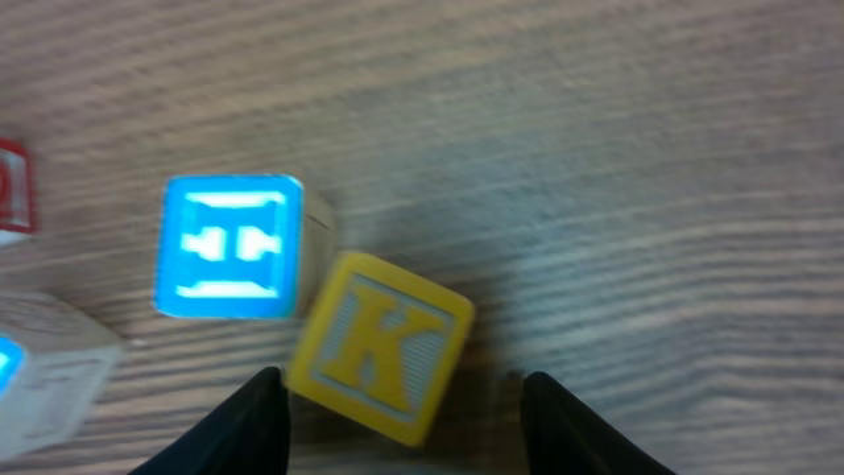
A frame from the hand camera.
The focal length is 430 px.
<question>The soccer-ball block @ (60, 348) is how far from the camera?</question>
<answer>I'd say 9.9 centimeters.</answer>
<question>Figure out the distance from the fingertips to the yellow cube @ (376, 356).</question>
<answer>It's 1.7 centimeters.</answer>
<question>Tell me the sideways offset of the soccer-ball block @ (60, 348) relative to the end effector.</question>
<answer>Around 8.4 centimeters to the left.</answer>
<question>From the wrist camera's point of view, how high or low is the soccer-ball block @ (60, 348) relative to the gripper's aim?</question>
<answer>Just 0.6 centimeters up.</answer>
